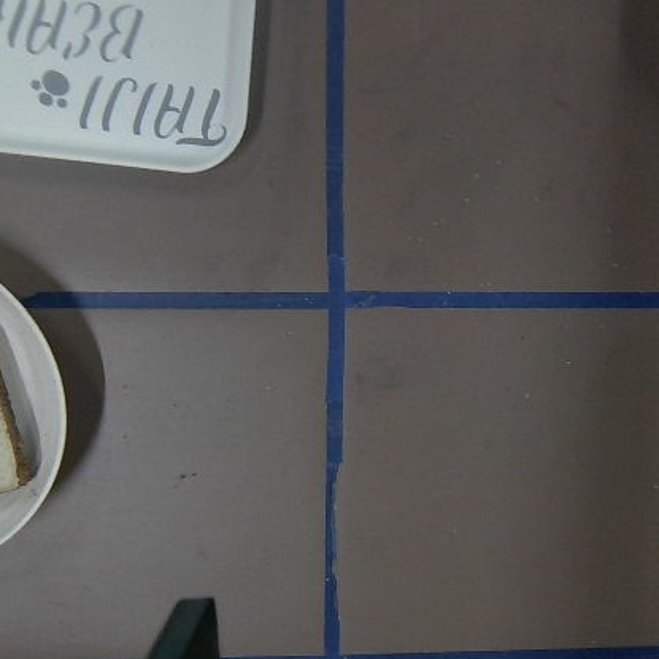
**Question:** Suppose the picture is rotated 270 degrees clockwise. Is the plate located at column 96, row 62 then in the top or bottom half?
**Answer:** Bottom.

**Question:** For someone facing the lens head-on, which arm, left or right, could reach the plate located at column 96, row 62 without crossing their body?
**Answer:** Right.

